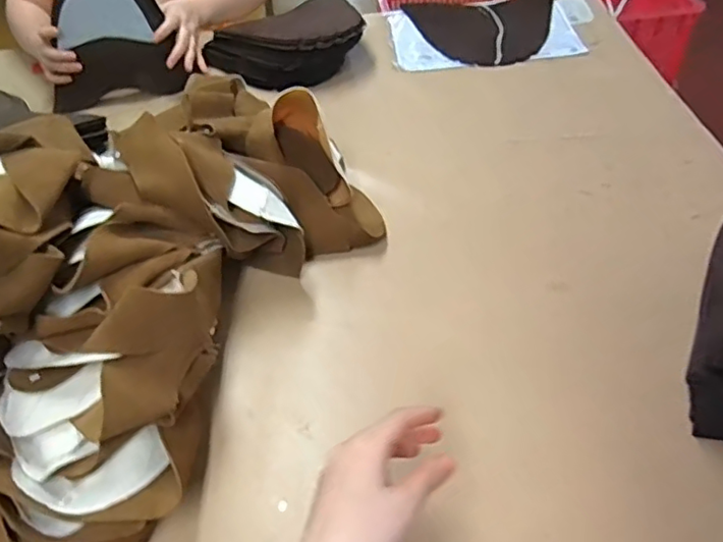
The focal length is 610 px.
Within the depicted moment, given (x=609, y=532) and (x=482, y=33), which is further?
(x=482, y=33)

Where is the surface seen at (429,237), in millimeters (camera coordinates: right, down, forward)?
(77, -39, 722)

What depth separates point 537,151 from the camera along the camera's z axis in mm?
822

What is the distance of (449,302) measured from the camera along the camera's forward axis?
2.148 ft

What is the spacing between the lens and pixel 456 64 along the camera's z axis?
3.160ft

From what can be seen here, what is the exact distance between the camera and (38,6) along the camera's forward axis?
1020 millimetres

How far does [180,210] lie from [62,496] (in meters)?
0.264

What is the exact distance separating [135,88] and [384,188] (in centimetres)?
46.4

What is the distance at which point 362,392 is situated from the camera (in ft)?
1.907

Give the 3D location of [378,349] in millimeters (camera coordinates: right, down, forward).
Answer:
(15, 77, 615)

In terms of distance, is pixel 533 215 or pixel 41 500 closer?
pixel 41 500

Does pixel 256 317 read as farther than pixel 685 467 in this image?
Yes

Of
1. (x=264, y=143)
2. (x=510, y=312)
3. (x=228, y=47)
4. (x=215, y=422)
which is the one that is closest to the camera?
(x=215, y=422)

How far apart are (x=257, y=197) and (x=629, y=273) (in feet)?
1.303

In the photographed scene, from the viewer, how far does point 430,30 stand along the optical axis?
1.027 m

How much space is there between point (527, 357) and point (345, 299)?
0.188 meters

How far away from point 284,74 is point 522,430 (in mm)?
636

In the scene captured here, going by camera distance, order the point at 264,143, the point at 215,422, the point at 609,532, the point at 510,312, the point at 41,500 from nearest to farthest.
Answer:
the point at 41,500 → the point at 609,532 → the point at 215,422 → the point at 510,312 → the point at 264,143

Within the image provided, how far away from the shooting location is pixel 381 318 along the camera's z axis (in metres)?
0.640

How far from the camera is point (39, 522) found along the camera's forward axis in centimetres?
45.6

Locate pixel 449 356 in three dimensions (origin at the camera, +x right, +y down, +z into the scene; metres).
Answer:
(0.083, 0.081, 0.607)

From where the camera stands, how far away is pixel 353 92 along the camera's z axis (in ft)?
2.980

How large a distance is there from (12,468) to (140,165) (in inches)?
11.33
